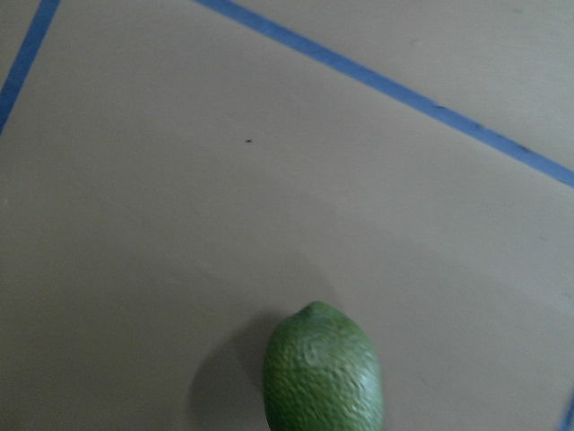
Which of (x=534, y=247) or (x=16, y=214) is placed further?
(x=534, y=247)

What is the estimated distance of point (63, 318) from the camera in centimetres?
24.8

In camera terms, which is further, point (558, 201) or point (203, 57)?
point (558, 201)

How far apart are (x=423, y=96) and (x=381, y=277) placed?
0.380ft

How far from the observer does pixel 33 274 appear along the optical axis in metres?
0.245

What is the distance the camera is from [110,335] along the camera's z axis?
9.85 inches

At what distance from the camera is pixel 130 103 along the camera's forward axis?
24.6cm

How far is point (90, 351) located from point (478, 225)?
0.827ft

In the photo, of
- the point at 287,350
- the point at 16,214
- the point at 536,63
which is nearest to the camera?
the point at 287,350

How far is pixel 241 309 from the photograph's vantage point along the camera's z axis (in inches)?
10.08

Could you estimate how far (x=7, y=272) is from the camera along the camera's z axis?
9.60 inches

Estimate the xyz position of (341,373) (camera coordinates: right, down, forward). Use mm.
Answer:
(26, 75, 203)

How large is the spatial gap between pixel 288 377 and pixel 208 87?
0.169 meters

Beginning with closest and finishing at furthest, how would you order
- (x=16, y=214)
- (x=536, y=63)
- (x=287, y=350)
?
(x=287, y=350)
(x=16, y=214)
(x=536, y=63)

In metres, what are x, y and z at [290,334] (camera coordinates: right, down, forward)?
(0.001, 0.060, 0.215)

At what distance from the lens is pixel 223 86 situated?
0.250 meters

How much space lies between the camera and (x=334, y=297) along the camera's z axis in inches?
10.26

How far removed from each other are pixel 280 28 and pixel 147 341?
0.205 meters

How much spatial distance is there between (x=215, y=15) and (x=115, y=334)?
199 millimetres

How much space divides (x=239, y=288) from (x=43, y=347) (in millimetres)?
121

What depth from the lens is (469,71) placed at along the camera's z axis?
0.859 feet

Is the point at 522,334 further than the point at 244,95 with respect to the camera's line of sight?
Yes

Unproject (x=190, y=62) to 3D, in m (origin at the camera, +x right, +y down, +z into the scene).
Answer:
(-0.057, -0.092, 0.248)
